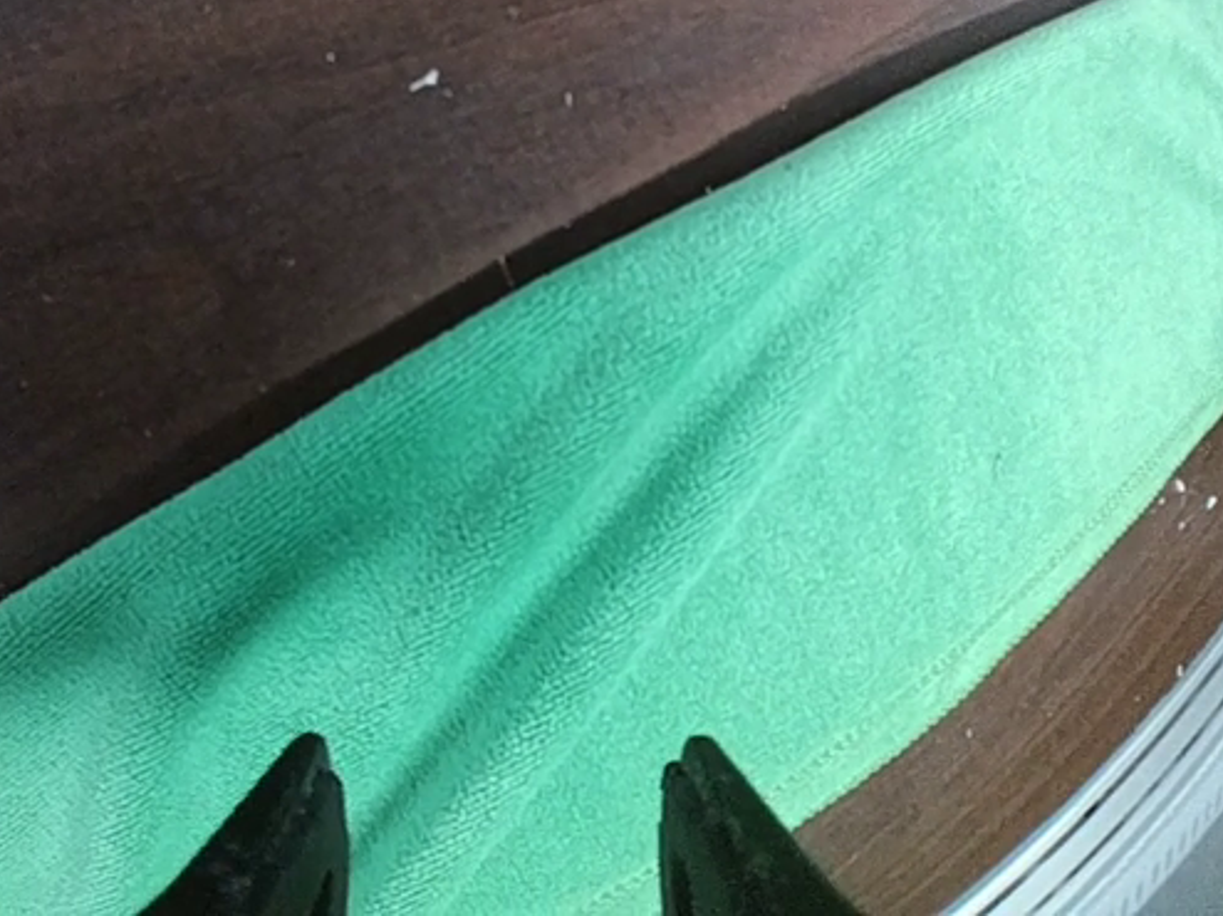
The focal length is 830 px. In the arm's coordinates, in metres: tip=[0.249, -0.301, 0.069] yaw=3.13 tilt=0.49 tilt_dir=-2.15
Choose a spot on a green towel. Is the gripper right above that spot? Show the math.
Green towel: pixel (751, 481)
Going straight down, the gripper lands at: (420, 630)
Gap right in the image ≈ 0.067 m
Gap up in the image ≈ 0.024 m
Image right, in the arm's axes = (cos(yaw), sin(yaw)) = (cos(3.13), sin(3.13)) = (-1.000, 0.012)
Image up, in the arm's axes = (-sin(yaw), cos(yaw)) = (-0.012, -1.000)
Move = gap right × image right + gap up × image up = 0.067 × (-1.000, 0.012) + 0.024 × (-0.012, -1.000) = (-0.067, -0.023) m
Target = tip + move = (0.249, -0.301) + (-0.067, -0.023) = (0.182, -0.324) m
Length of the move = √((-0.067)² + (-0.023)²) = 0.071 m
Lined up (within 0.02 m)? 0.071 ≥ 0.02, so no
